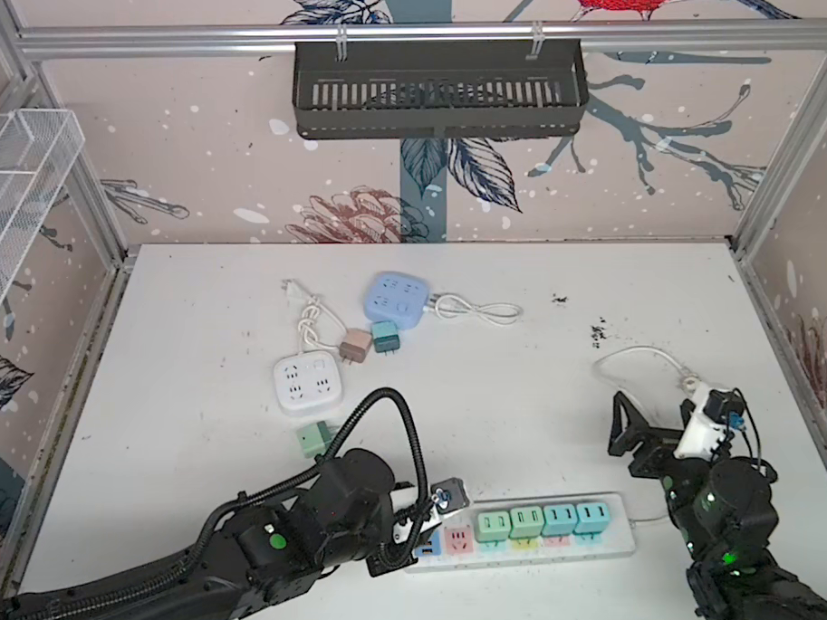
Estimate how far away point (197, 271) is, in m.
1.22
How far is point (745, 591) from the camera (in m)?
0.63
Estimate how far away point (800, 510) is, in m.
0.91
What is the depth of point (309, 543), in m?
0.61
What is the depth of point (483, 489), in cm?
92.7
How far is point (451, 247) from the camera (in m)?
1.28
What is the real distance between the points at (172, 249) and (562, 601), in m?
0.90
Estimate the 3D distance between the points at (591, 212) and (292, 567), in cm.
88.8
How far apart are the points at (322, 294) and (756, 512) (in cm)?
73.8
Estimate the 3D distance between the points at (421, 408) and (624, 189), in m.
0.74
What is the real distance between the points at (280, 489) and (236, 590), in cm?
11.1
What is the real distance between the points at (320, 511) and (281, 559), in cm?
5.3
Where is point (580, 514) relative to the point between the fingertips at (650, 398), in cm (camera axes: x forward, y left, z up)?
-1.7, 9.6, -14.3
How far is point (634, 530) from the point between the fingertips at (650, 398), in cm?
18.0
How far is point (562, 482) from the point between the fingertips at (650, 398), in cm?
18.7
